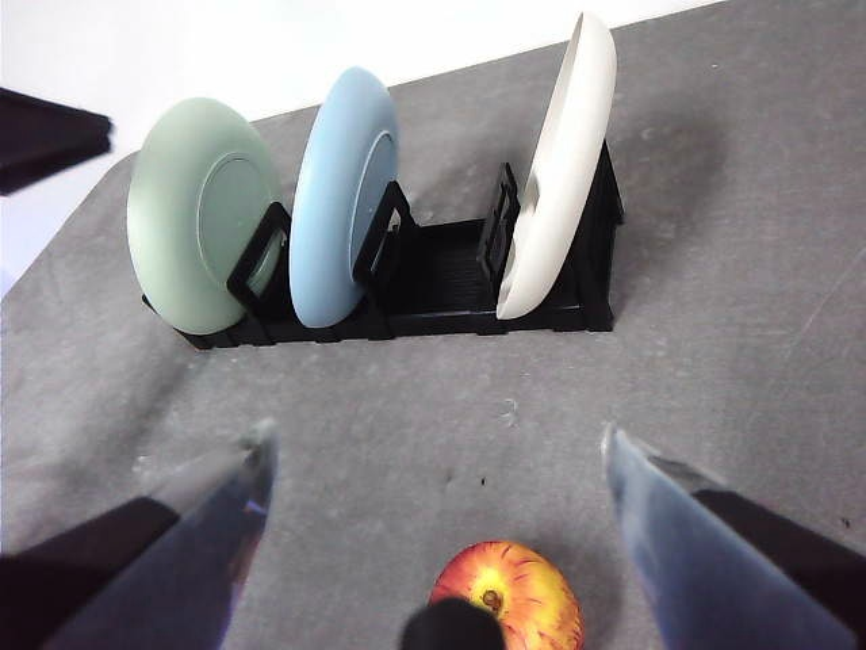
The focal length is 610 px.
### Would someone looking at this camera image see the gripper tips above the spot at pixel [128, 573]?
Yes

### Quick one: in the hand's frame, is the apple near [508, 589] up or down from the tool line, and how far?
5.8 in down

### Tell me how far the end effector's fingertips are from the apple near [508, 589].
About 7.2 in

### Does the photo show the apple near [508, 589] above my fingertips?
No

